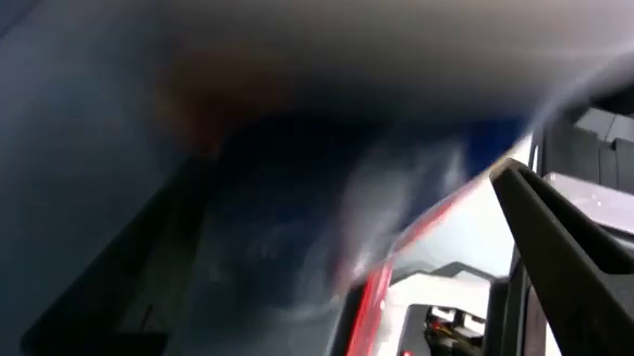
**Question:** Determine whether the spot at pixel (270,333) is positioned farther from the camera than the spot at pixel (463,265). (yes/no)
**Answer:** No.

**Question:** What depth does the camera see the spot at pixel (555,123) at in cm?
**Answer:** Approx. 44.7 cm.

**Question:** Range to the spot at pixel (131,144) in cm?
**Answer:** Approx. 23.6 cm.

